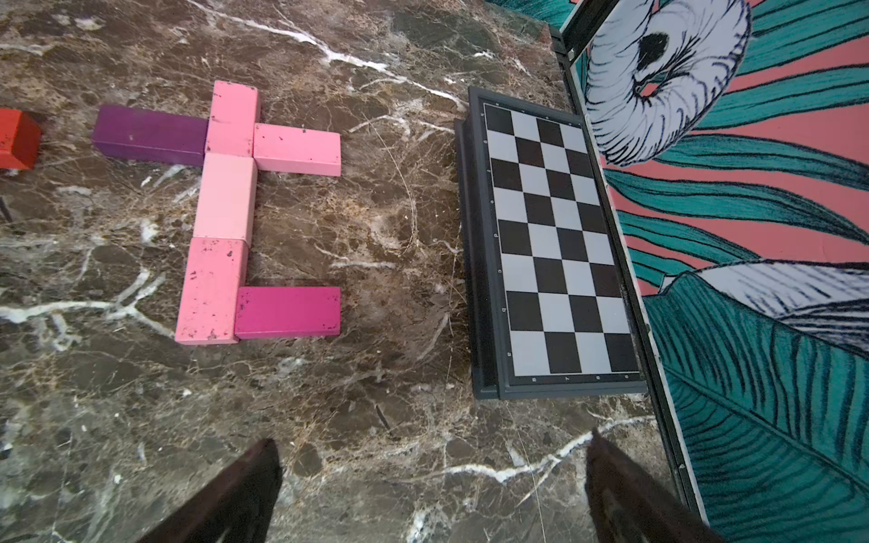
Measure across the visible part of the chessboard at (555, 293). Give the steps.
Actual size ≈ 24.7 cm
Edge pixels: (543, 108), (563, 395)
Size in pixels = √((563 - 543)² + (395 - 108)²) = 288 px
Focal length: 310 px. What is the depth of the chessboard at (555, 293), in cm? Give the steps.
Distance from the camera = focal length × actual size / size in pixels = 310 × 24.7 / 288 = 26.6 cm
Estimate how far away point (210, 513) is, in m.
0.065
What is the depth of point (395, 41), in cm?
31.7
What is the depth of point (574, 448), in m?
0.242
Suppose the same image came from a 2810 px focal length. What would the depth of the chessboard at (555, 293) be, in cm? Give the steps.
Distance from the camera = focal length × actual size / size in pixels = 2810 × 24.7 / 288 = 241.0 cm
